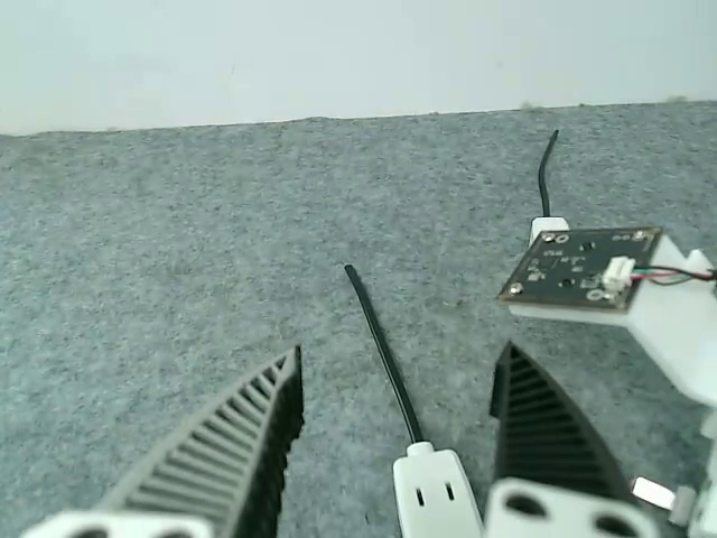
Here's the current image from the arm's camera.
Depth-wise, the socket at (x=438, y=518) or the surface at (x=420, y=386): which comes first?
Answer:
the socket at (x=438, y=518)
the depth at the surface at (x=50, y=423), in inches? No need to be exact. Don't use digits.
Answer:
ten inches
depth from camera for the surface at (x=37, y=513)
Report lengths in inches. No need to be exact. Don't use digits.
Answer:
nine inches
